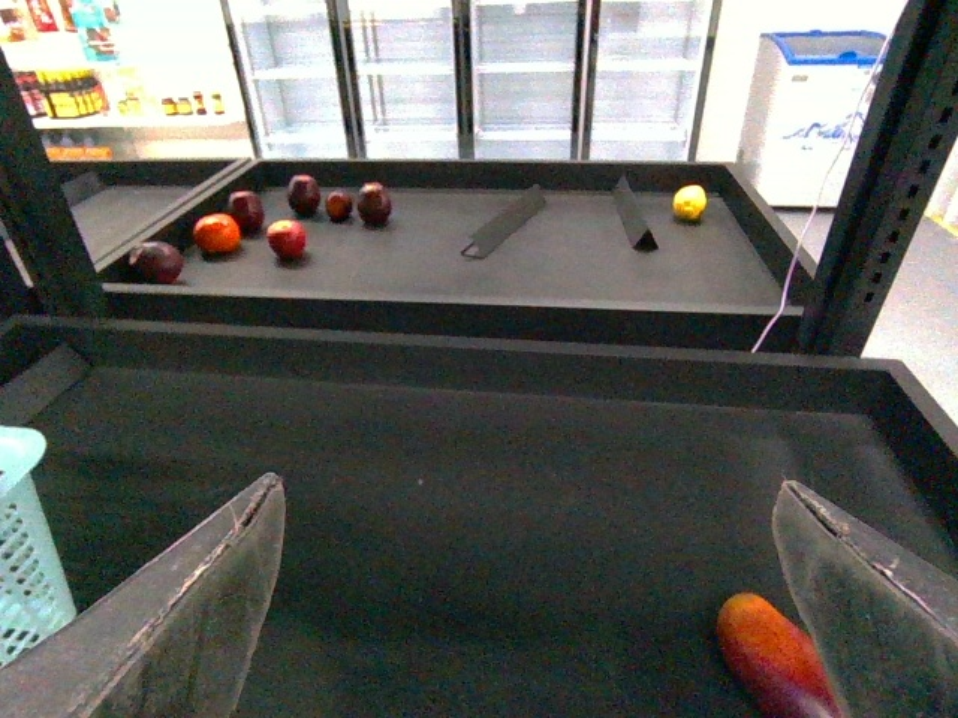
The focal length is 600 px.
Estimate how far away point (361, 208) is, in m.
1.22
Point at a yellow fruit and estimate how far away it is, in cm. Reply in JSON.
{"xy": [690, 202], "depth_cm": 120.7}
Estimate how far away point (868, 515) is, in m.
0.59
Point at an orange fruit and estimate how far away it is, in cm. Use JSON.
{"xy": [217, 235], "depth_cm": 111.1}
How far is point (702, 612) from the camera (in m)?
0.50
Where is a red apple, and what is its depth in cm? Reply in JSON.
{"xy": [288, 235], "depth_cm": 108.1}
